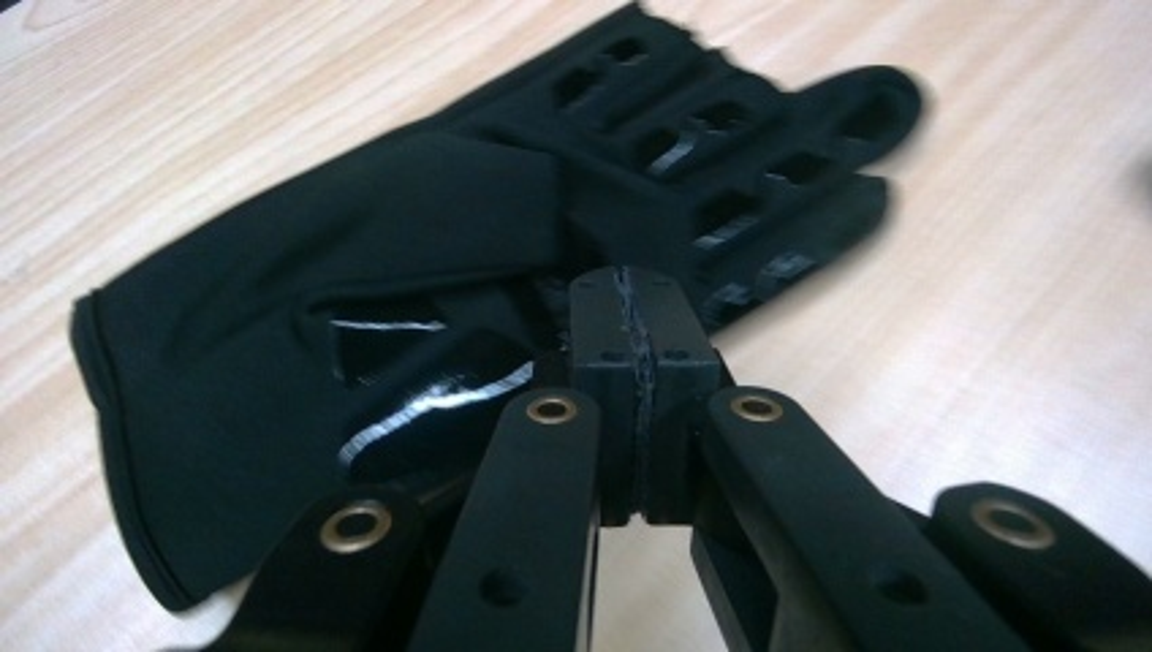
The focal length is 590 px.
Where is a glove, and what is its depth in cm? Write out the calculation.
Location: (305, 351)
Opposite edges: (105, 462), (877, 68)
Size in pixels = sqrt((877 - 105)**2 + (462 - 68)**2) = 867 px
Real size ~ 24.2 cm
Depth = focal length * real size / size in pixels = 590 * 24.2 / 867 = 16.5 cm
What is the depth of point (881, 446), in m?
0.138
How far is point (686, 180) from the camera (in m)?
0.165
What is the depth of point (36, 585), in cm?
14.2
